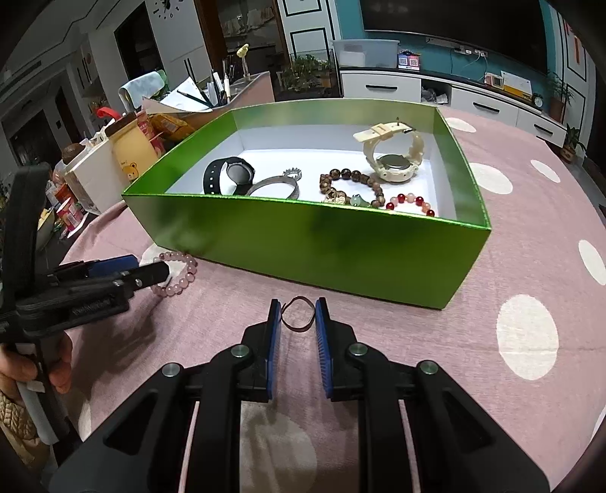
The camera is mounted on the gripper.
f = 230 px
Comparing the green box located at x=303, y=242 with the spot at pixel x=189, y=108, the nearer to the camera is the green box located at x=303, y=242.
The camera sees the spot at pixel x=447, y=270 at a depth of 10 cm.
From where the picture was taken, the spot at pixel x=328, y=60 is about 150 cm away.
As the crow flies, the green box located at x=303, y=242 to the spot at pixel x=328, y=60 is 210 cm.
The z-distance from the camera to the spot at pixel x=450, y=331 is 12 cm.
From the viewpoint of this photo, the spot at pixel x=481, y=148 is 26 cm away.
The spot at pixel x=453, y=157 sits 14 cm from the camera.
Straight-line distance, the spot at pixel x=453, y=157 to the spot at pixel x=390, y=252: 10 cm.
